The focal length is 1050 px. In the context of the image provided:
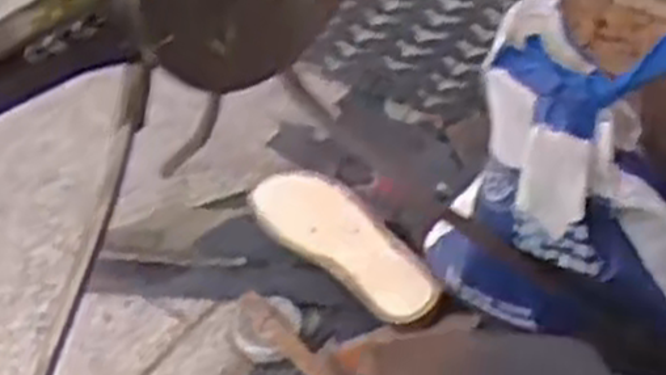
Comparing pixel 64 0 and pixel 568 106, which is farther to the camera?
pixel 568 106

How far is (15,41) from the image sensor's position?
0.559m

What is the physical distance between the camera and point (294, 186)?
39.34 inches

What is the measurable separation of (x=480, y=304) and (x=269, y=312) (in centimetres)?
18.6

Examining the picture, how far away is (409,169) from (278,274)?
16.2cm

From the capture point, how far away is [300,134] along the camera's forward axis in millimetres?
1083

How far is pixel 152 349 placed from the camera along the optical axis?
95.3 cm

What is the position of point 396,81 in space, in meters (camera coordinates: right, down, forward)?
(0.066, -0.109, 1.097)

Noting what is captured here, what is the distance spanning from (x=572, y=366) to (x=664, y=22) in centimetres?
50.1

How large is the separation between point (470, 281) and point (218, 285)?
25.7 cm

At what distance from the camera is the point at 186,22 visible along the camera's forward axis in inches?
23.94

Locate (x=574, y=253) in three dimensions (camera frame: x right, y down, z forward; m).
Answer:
(0.172, 0.047, 0.737)

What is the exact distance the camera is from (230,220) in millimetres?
1001

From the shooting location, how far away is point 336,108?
1.083 metres

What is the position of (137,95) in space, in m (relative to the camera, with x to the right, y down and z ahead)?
(-0.118, -0.056, 0.653)

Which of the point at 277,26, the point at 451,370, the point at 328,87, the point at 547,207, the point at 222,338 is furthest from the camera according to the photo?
the point at 328,87

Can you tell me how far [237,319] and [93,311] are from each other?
13.8 cm

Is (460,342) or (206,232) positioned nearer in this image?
(460,342)

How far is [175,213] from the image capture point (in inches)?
39.72

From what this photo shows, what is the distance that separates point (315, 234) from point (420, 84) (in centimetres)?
22.0

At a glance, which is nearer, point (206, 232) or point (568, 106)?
point (568, 106)

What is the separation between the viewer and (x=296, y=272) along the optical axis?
3.212 ft

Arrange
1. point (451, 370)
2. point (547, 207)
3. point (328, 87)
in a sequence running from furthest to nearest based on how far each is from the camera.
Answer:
point (328, 87)
point (547, 207)
point (451, 370)
